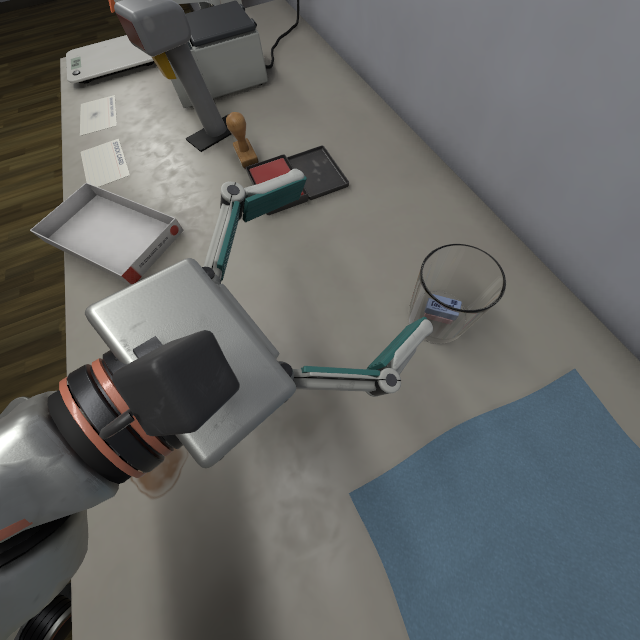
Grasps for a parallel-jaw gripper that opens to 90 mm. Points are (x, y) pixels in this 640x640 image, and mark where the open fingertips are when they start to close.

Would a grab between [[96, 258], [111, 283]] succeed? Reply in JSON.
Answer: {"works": false, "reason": "slips"}

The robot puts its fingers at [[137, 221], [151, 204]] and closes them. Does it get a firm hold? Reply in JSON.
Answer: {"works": true}

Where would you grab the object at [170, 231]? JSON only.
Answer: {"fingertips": [[125, 217], [138, 199]]}

